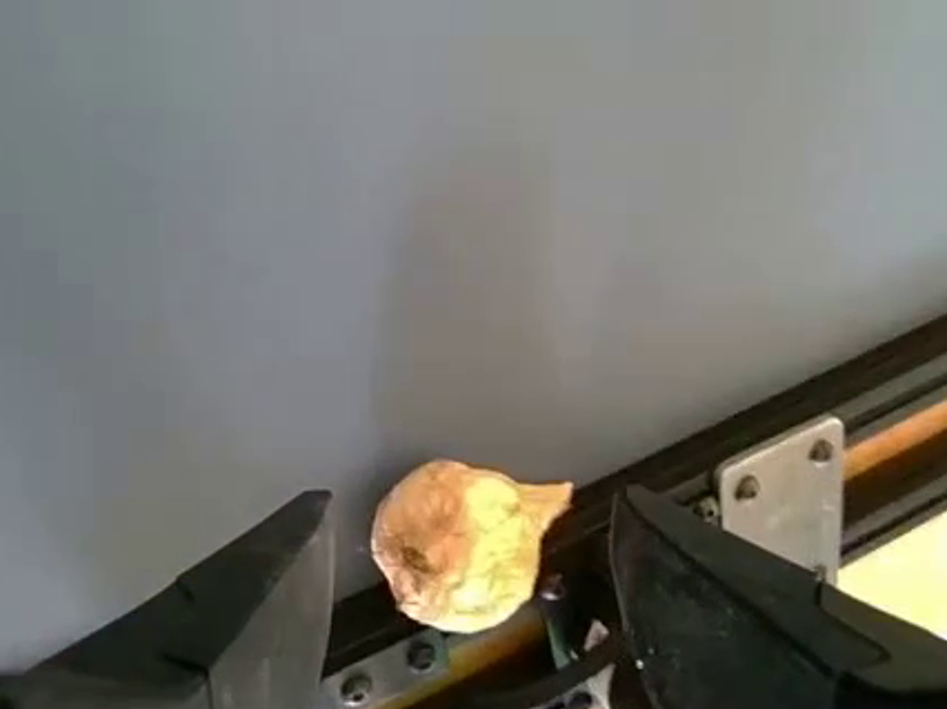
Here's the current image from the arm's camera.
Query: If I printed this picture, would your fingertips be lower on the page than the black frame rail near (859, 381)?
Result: yes
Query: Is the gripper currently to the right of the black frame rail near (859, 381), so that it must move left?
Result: no
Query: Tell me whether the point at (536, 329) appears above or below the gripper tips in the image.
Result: above
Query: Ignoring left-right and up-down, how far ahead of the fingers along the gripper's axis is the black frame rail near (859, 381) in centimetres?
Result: 13.9
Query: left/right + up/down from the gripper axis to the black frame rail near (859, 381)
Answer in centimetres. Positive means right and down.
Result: 14.3, 2.5
